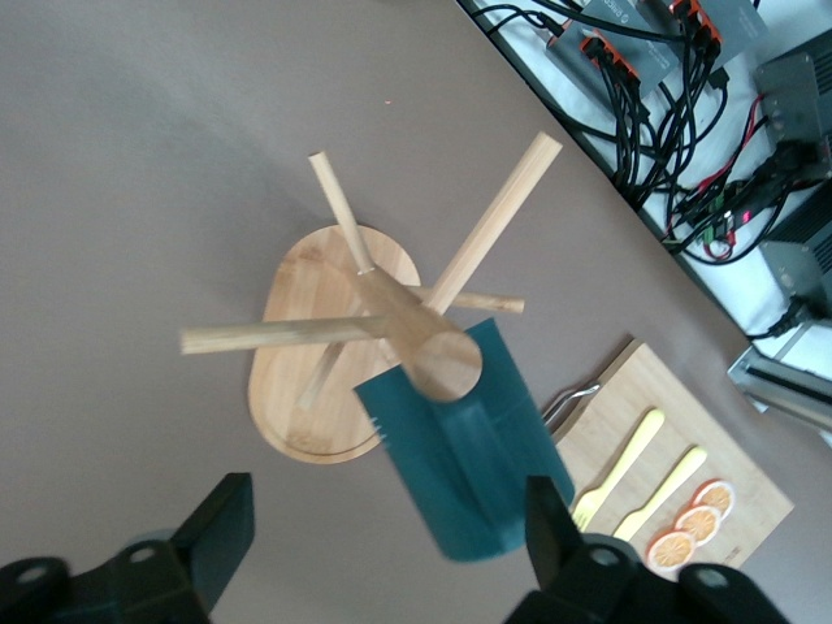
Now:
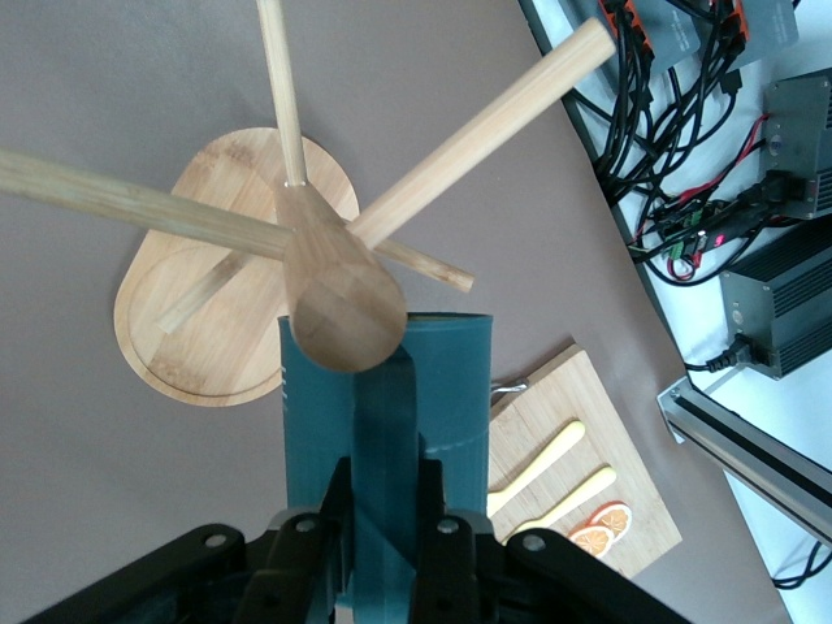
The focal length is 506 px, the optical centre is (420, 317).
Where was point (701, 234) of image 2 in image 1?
[727, 215]
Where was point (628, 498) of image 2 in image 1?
[725, 474]
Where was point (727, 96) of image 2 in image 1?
[718, 90]
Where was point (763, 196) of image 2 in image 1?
[779, 167]
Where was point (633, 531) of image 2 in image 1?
[739, 505]
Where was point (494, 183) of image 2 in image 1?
[528, 218]
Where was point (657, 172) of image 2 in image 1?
[671, 172]
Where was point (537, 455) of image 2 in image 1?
[625, 448]
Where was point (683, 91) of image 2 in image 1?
[675, 98]
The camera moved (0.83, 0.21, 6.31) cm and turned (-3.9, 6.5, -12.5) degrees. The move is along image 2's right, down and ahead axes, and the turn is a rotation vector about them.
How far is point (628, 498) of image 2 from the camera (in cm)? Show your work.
Match in image 1: (725, 474)
Lens distortion: small
Without the rotation = (725, 474) rotated by (3.9, -6.5, 12.5) degrees = (613, 481)
Parallax in y = 481 − 498 = -17 px
Pixels from centre = 481 − 317 = 164 px
Depth = (focal length × move down − pixels from centre × move ahead) / parallax = (506 × 0.21 − 164 × 6.31) / (-17) = (106.26 − 1034.84) / (-17) = -928.58 / (-17) = 54.6 cm
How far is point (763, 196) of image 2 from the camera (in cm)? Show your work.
Match in image 1: (779, 167)
Lens distortion: small
Without the rotation = (779, 167) rotated by (3.9, -6.5, 12.5) degrees = (730, 213)
Parallax in x = 730 − 763 = -33 px
Pixels from centre = 730 − 420 = 310 px
Depth = (focal length × move right − pixels from centre × move ahead) / parallax = (506 × 0.83 − 310 × 6.31) / (-33) = (419.98 − 1956.1) / (-33) = -1536.12 / (-33) = 46.5 cm
